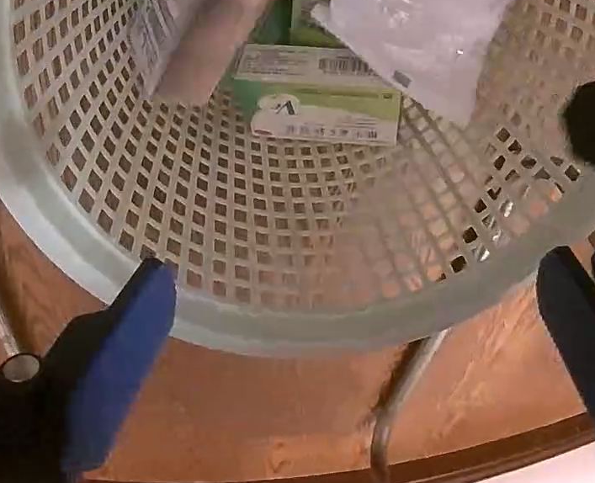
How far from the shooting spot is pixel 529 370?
0.744 m

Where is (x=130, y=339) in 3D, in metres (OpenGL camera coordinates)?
(-0.033, -0.021, -0.099)

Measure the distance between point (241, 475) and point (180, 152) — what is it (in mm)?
729

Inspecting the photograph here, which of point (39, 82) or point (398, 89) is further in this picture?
point (398, 89)

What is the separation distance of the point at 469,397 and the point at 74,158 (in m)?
0.729

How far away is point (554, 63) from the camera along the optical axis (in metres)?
0.207

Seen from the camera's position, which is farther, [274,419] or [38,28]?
[274,419]

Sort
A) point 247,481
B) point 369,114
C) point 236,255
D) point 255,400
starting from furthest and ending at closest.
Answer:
point 247,481 → point 255,400 → point 369,114 → point 236,255

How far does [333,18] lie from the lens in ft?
0.691

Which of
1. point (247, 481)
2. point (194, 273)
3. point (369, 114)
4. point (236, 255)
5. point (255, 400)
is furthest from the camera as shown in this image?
point (247, 481)

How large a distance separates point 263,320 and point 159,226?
56 mm

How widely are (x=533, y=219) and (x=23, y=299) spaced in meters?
0.494

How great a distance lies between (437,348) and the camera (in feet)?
2.107

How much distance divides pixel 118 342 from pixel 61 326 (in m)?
0.498

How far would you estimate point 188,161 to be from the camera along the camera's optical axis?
24.6cm

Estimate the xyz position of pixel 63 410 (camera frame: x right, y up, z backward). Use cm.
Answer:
(-3.8, -2.9, -7.5)

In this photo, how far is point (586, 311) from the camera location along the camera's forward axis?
87mm

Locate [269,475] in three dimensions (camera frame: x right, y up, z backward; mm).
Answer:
(-55, -406, -828)

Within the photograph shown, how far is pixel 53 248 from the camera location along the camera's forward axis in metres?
0.160

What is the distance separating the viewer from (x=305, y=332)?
0.700 ft

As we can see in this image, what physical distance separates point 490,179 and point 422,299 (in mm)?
68

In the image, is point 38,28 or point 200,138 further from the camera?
point 200,138

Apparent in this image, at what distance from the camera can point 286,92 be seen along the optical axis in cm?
25.1
